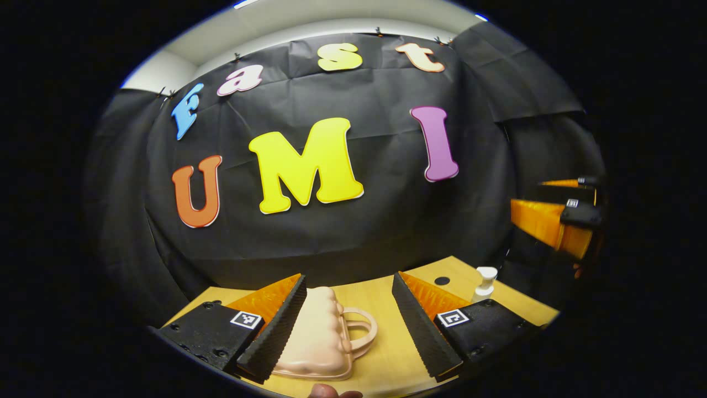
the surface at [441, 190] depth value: 53.1 centimeters
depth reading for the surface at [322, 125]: 46.5 centimeters
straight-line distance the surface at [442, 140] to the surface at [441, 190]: 19.4 centimeters
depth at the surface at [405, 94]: 48.2 centimeters
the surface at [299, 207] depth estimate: 48.7 centimeters
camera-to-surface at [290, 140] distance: 46.2 centimeters
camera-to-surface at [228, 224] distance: 46.6 centimeters
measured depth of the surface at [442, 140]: 50.1 centimeters
